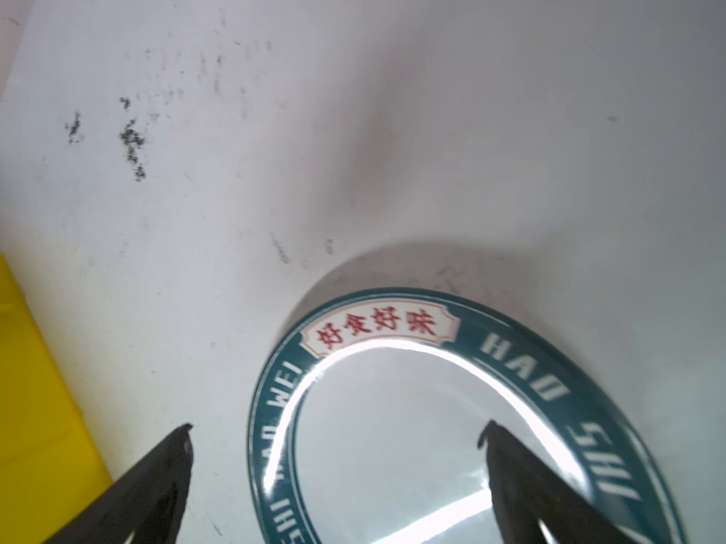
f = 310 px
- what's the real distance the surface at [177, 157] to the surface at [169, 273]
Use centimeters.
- 7.8 centimeters
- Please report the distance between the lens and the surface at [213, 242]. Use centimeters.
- 19.7 centimeters
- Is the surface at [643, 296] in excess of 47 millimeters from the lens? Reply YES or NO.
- YES
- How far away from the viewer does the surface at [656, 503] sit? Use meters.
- 0.109 meters
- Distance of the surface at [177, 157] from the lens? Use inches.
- 8.1 inches
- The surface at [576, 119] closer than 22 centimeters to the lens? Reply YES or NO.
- YES
